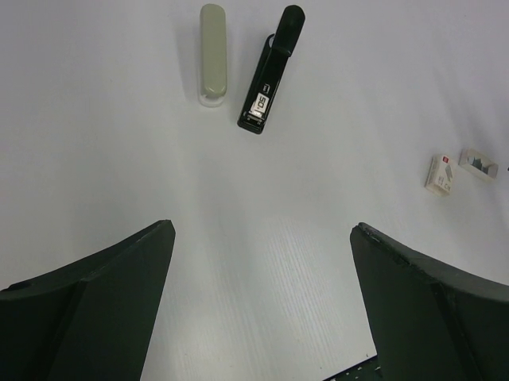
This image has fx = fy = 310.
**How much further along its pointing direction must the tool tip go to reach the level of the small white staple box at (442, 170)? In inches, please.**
8.6

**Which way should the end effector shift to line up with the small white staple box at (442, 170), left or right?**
right

